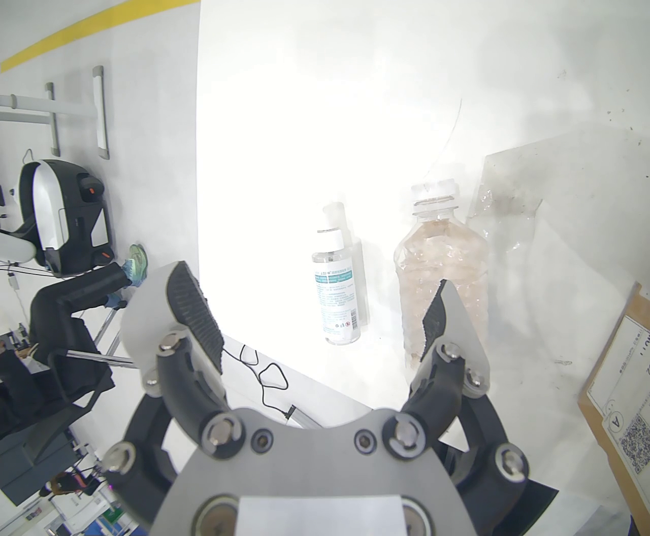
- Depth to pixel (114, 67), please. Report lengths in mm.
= 1134
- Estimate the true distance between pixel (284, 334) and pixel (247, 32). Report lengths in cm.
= 33.7
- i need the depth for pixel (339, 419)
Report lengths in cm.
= 116.6
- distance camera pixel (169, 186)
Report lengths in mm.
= 1196
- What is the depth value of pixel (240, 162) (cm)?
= 27.5
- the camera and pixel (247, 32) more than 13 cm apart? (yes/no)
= yes
